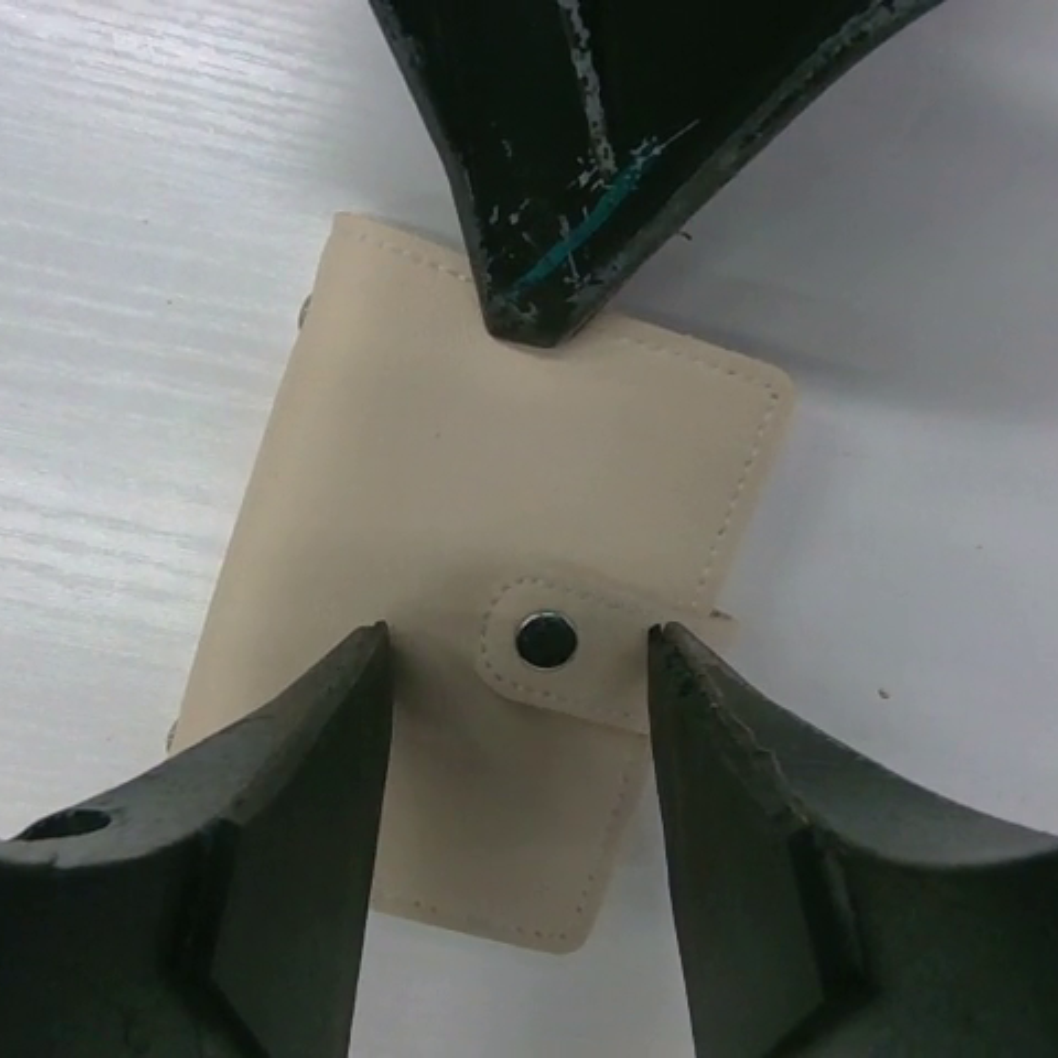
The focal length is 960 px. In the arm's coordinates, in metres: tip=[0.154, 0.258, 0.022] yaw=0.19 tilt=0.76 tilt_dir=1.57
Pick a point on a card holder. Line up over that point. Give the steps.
Card holder: at (497, 483)
Spot straight below the gripper: (517, 638)
Gap right in the image ≈ -0.002 m
Gap up in the image ≈ 0.025 m
Image right, in the arm's axes = (cos(yaw), sin(yaw)) = (cos(0.19), sin(0.19)) = (0.982, 0.189)
Image up, in the arm's axes = (-sin(yaw), cos(yaw)) = (-0.189, 0.982)
Move = gap right × image right + gap up × image up = -0.002 × (0.982, 0.189) + 0.025 × (-0.189, 0.982) = (-0.007, 0.024) m
Goal = tip + move = (0.154, 0.258) + (-0.007, 0.024) = (0.147, 0.282) m
Distance to move = √((-0.007)² + 0.024²) = 0.025 m
Lined up before moving (within 0.02 m)? 0.025 ≥ 0.02, so no
